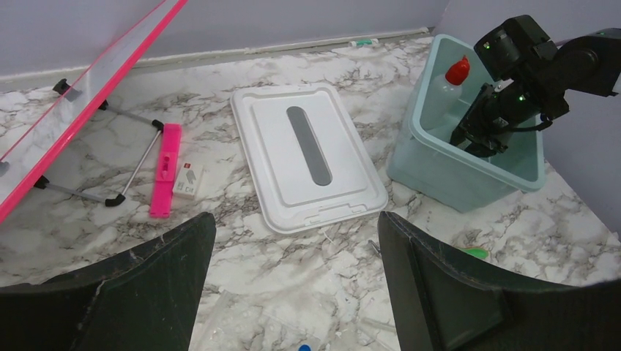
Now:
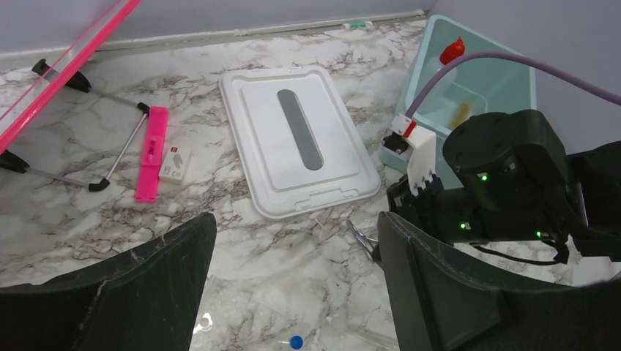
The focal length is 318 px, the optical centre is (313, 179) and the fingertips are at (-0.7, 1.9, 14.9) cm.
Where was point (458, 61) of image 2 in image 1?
[463, 78]
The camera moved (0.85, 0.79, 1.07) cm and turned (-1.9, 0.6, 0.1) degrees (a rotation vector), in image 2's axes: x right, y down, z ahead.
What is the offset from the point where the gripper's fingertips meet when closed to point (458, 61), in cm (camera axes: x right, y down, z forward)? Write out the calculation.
Match in image 1: (463, 78)
Lens distortion: small
With the camera's turn undone = (463, 78) rotated by (1.9, -0.6, -0.1) degrees = (460, 67)
Shift in y = 67 - 61 = 6 px, too small to triangulate
Depth by eye ~ 31.2 cm
Right of the camera ~ 14.4 cm
Down from the camera ~ -11.7 cm
From the fingertips = (right, down, depth) - fingertips = (14.4, -11.7, 31.2) - (-0.7, 1.9, 14.9) = (15.1, -13.6, 16.3) cm
Between the fingers? no
